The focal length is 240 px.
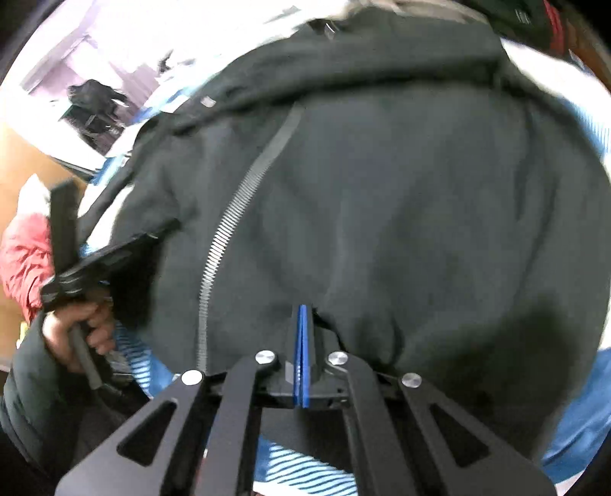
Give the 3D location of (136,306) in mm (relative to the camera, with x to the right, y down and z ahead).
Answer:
(-161, 51, 180)

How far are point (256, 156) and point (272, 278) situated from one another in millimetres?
111

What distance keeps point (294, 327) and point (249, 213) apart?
0.090 meters

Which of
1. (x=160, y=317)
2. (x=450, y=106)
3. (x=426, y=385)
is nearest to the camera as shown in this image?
(x=426, y=385)

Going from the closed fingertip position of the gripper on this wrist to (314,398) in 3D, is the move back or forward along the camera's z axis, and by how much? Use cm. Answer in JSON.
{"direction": "back", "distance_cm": 6.4}

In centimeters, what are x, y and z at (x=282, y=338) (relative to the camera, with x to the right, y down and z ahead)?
(-0.9, 3.7, 9.6)

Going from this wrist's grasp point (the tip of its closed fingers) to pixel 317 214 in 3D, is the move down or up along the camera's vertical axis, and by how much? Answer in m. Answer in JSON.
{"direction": "up", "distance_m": 0.060}

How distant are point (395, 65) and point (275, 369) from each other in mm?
258

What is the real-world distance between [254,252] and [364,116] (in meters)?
0.133

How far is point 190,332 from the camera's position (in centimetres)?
15.0

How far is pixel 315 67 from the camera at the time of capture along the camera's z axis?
20.0 centimetres

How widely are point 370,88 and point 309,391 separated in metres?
0.233

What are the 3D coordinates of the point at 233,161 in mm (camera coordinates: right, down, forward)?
(-61, -80, 187)

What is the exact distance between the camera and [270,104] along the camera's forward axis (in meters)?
0.222

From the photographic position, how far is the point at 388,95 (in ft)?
0.520

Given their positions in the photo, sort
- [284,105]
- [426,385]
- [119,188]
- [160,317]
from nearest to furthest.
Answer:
1. [426,385]
2. [160,317]
3. [284,105]
4. [119,188]

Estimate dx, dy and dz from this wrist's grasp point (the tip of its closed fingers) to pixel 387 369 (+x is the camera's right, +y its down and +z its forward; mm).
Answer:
(38, 17, -35)

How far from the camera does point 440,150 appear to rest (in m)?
0.117

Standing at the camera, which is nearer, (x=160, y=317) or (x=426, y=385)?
(x=426, y=385)

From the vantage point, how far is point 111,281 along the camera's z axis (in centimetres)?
18.7

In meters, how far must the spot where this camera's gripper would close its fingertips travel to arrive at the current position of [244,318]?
0.037

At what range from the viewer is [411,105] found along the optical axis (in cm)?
14.4

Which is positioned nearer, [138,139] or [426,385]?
[426,385]

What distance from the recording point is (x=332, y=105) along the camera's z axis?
0.605ft

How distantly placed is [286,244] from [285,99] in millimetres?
177

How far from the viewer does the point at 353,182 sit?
0.450ft
